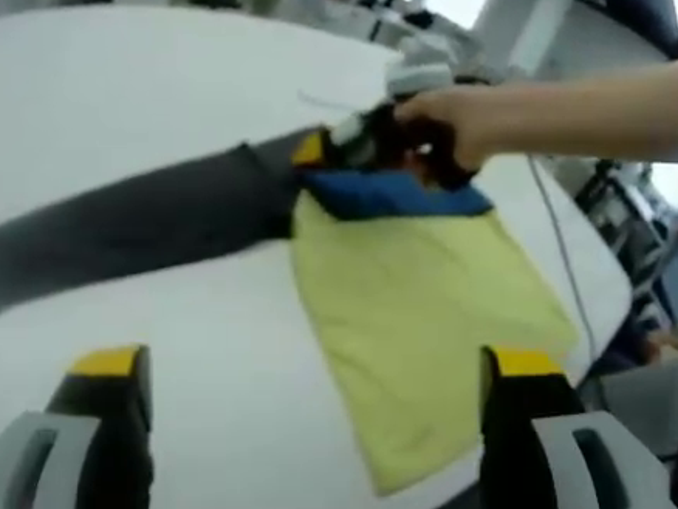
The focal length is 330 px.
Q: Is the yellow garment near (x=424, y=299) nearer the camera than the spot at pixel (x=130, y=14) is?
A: yes
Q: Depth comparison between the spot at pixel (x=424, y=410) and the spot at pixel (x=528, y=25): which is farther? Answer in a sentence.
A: Between the spot at pixel (x=528, y=25) and the spot at pixel (x=424, y=410), the one that lies farther from the camera is the spot at pixel (x=528, y=25).
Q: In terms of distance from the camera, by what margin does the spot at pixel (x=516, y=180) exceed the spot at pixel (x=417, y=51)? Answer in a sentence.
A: Relative to the spot at pixel (x=417, y=51), the spot at pixel (x=516, y=180) is further back by 394 mm.
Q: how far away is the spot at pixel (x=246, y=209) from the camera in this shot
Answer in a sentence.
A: The spot at pixel (x=246, y=209) sits 306 mm from the camera.
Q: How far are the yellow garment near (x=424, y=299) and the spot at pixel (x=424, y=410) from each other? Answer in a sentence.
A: Measured in 3D, the distance from the yellow garment near (x=424, y=299) to the spot at pixel (x=424, y=410) is 114 mm.
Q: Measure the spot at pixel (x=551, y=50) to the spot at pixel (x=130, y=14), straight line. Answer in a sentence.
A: A string stretched from the spot at pixel (x=551, y=50) to the spot at pixel (x=130, y=14) would measure 5590 mm.
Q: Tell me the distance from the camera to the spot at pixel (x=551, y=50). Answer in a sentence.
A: Along the camera's viewing axis, the spot at pixel (x=551, y=50) is 3618 mm out.
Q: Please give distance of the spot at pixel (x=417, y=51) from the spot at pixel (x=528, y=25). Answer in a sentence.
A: The distance from the spot at pixel (x=417, y=51) to the spot at pixel (x=528, y=25) is 4489 mm.
